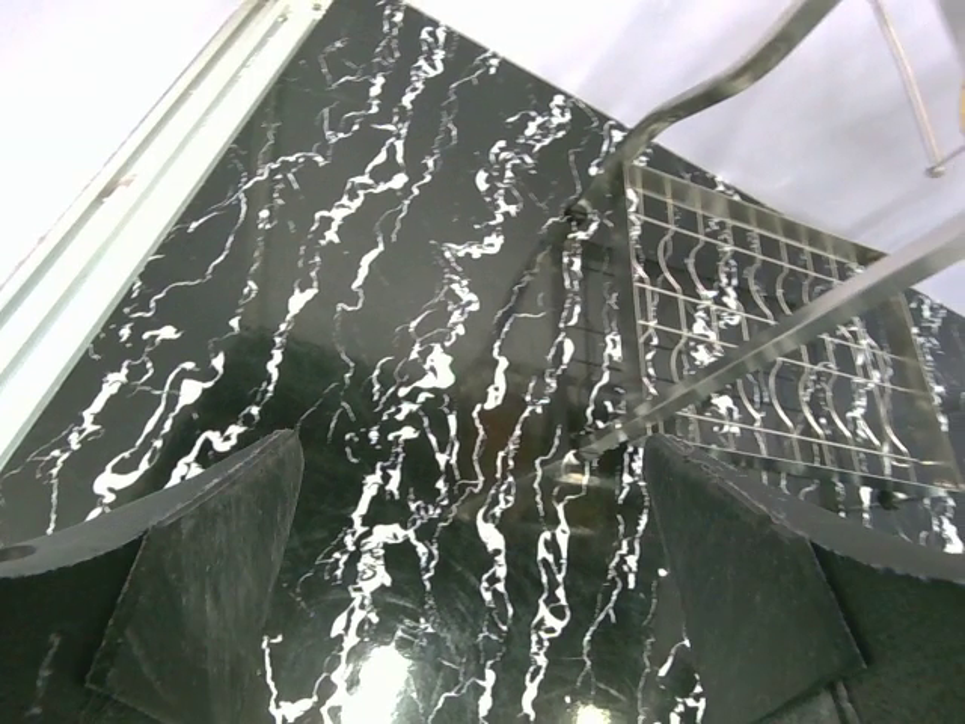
Prompt: How big is the sideways gap from the hand to the rack located at (753, 355), and which way? Round it. Reply in plain English.
Response: Roughly 6 inches right for the rack located at (753, 355).

Prompt: How far back from the lens is the rack located at (753, 355)? Round it. Reply in plain English.
Response: Its depth is about 14 inches.

